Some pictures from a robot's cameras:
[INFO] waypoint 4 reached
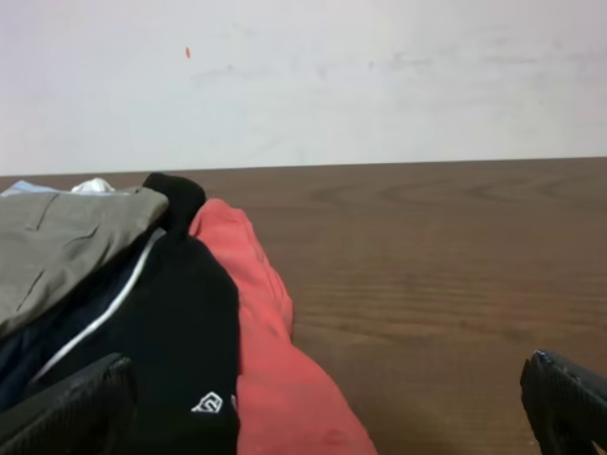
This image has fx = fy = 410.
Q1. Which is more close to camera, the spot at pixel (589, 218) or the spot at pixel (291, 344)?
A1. the spot at pixel (291, 344)

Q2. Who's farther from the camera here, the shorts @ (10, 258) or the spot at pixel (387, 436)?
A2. the shorts @ (10, 258)

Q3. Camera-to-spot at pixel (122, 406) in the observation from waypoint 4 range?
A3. 92mm

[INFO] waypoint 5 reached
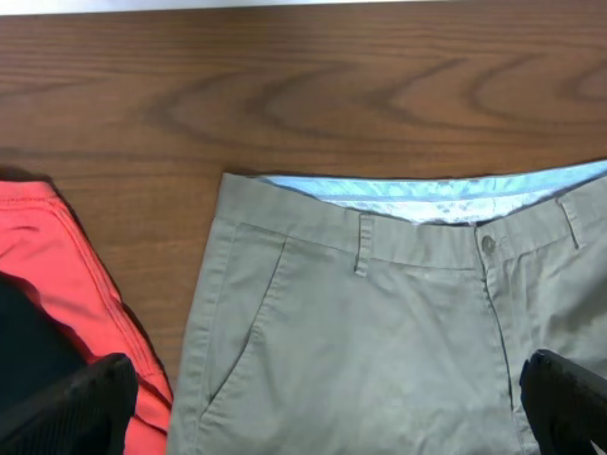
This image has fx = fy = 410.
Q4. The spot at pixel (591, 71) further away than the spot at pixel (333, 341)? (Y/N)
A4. Y

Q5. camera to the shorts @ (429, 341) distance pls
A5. 343mm

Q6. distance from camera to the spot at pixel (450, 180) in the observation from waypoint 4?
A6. 547mm

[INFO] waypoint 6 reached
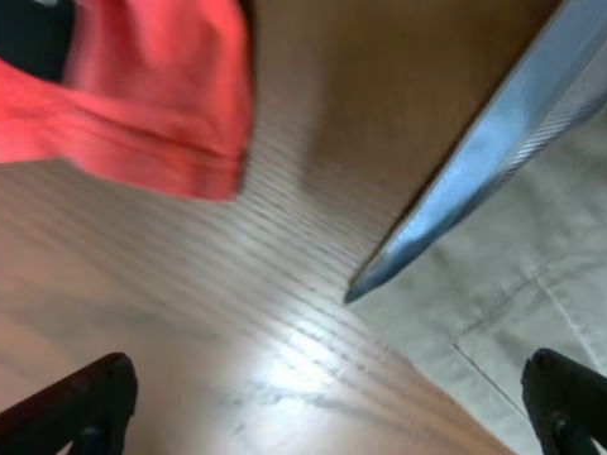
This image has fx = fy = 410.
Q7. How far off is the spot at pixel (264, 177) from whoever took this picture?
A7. 169mm

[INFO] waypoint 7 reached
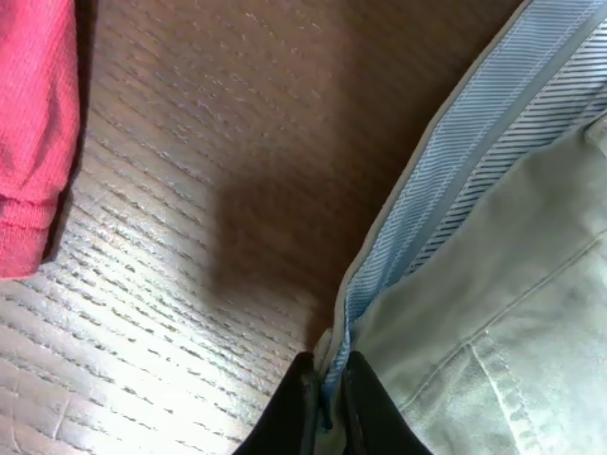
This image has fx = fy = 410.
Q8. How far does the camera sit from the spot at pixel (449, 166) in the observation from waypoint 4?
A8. 583mm

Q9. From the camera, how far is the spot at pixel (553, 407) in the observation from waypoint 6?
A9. 81mm

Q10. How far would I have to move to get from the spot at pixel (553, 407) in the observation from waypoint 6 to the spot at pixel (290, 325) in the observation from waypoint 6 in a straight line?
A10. 121mm

